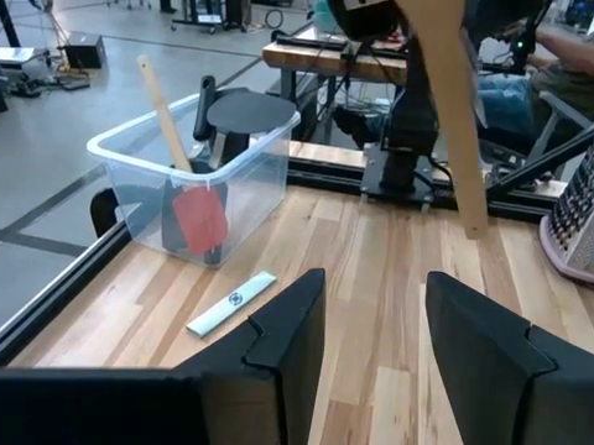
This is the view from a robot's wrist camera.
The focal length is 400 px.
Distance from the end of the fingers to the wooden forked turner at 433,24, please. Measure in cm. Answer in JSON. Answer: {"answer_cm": 14.4}
